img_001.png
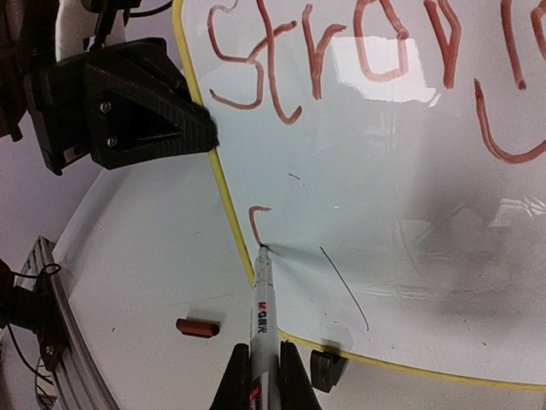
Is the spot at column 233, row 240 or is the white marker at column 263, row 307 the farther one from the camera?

the spot at column 233, row 240

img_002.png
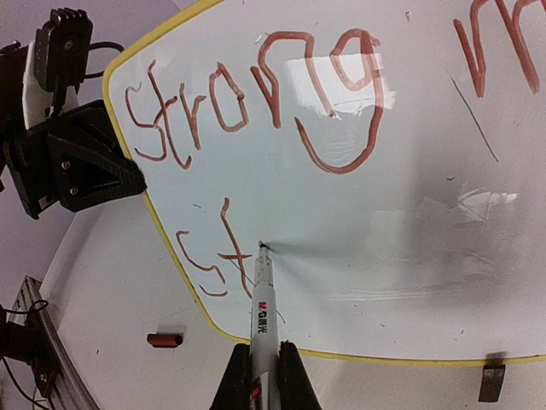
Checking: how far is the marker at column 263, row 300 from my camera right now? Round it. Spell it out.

eleven centimetres

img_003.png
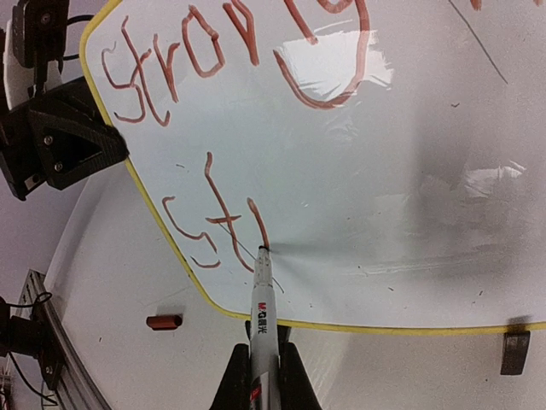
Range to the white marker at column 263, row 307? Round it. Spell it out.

eleven centimetres

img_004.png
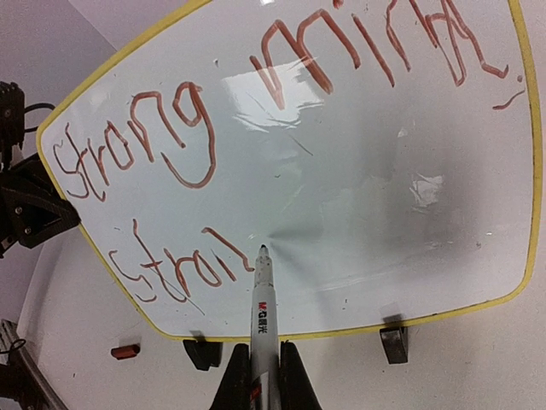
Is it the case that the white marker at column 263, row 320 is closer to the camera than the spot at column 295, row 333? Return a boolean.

true

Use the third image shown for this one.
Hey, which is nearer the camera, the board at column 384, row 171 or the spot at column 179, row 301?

the board at column 384, row 171

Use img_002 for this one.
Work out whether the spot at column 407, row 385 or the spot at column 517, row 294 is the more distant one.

the spot at column 407, row 385

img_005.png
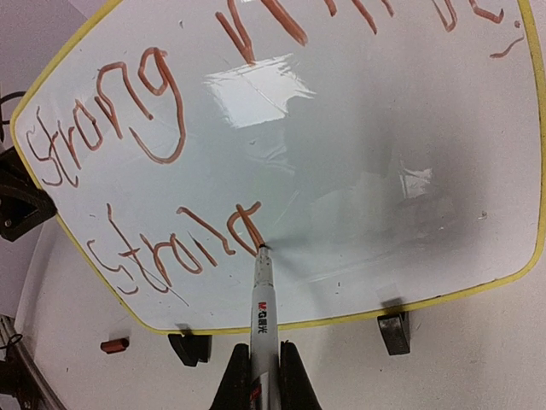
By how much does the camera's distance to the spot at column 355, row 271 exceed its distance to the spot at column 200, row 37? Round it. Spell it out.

four centimetres

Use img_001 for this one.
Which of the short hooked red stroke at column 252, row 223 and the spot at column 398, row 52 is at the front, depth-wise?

the spot at column 398, row 52

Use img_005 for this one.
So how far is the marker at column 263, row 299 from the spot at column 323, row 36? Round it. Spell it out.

ten centimetres

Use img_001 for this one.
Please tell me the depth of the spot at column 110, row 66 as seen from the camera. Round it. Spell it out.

twelve centimetres

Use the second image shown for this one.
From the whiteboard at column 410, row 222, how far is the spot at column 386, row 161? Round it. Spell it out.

three centimetres

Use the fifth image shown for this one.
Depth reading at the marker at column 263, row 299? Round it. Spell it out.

eleven centimetres

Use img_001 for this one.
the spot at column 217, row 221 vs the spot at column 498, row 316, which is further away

the spot at column 217, row 221

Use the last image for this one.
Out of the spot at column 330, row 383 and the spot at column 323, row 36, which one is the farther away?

the spot at column 330, row 383

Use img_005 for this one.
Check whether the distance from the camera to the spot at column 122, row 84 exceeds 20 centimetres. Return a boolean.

false

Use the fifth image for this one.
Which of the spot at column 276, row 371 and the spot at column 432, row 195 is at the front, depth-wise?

the spot at column 276, row 371

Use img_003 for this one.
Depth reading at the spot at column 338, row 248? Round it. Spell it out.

thirteen centimetres

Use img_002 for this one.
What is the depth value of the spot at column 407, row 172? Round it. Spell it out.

ten centimetres

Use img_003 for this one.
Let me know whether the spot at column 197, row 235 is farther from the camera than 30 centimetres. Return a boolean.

false

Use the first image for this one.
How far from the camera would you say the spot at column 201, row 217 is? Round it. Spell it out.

thirty-one centimetres

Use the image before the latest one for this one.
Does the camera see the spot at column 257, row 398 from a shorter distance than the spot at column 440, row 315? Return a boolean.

true

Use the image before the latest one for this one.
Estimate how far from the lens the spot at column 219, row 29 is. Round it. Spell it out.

eleven centimetres

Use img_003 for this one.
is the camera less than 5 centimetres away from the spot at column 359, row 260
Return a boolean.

false

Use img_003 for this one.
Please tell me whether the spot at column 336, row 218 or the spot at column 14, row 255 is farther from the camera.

the spot at column 14, row 255

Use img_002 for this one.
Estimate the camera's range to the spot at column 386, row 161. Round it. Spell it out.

ten centimetres

